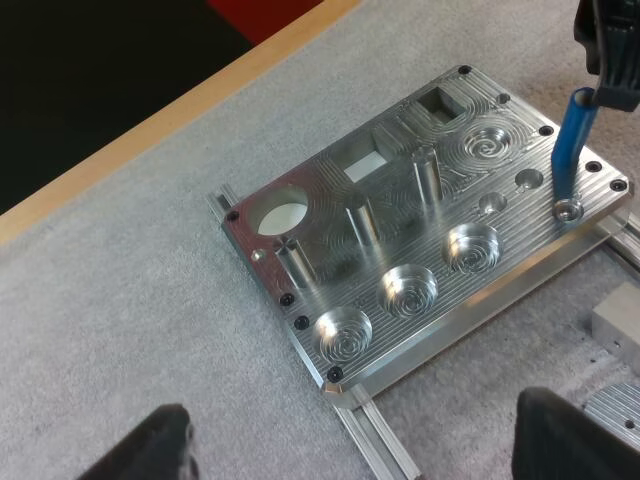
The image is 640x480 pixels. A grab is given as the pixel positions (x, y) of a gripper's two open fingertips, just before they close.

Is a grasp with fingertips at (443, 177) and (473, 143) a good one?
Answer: No

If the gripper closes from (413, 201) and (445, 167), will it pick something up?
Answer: Yes

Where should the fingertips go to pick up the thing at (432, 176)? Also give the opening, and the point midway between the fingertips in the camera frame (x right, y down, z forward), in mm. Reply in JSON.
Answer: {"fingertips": [[402, 190], [456, 178]], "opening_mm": 38, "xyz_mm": [68, -46, 426]}

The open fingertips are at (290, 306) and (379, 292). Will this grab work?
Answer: No

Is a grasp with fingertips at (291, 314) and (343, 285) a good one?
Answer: No

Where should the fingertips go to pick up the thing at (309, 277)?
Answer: [[275, 283], [323, 254]]

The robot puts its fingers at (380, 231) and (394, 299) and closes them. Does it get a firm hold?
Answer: No

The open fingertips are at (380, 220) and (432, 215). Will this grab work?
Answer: No

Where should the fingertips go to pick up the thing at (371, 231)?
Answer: [[340, 236], [391, 218]]

